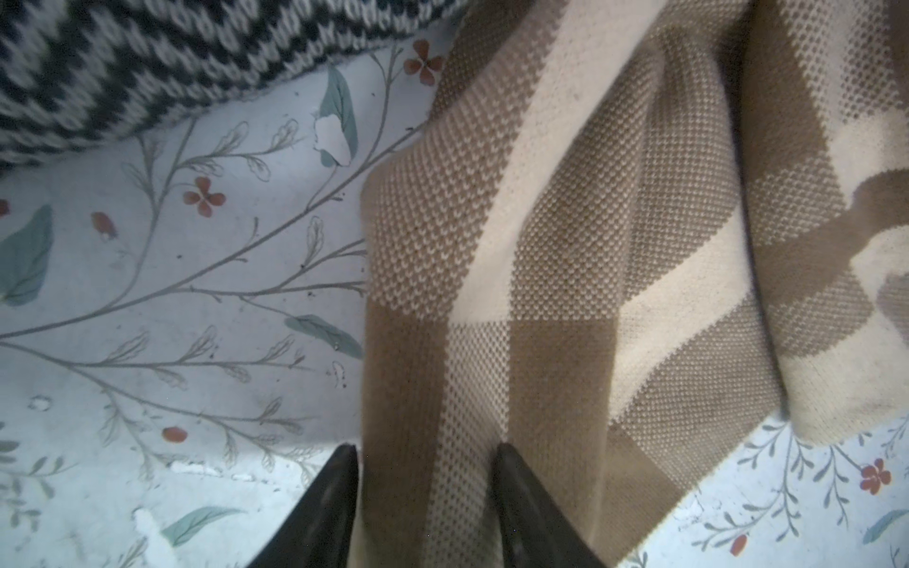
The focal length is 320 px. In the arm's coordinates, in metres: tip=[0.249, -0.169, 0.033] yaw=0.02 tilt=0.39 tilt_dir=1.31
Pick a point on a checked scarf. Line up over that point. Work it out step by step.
Checked scarf: pixel (566, 245)
Spot straight below the gripper: (435, 461)
Offset right in the image ≈ 0.040 m
Offset up in the image ≈ 0.060 m
Image right, in the arm's axes = (cos(yaw), sin(yaw)) = (cos(0.02), sin(0.02)) = (1.000, 0.020)
Image up, in the arm's axes = (-sin(yaw), cos(yaw)) = (-0.020, 1.000)
Move = offset right × image right + offset up × image up = 0.040 × (1.000, 0.020) + 0.060 × (-0.020, 1.000) = (0.039, 0.061) m
Goal = tip + move = (0.249, -0.169) + (0.039, 0.061) = (0.288, -0.108) m
Distance to move = √(0.039² + 0.061²) = 0.072 m
Already lined up (within 0.02 m)? 0.072 ≥ 0.02, so no
